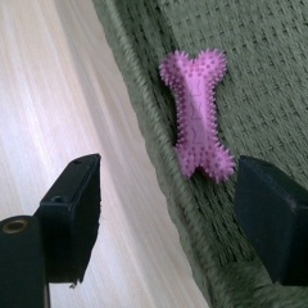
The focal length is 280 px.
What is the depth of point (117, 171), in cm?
26.3
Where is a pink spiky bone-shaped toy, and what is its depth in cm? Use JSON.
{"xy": [199, 115], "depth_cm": 23.2}
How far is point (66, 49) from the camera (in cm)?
29.0
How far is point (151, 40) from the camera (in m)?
0.278
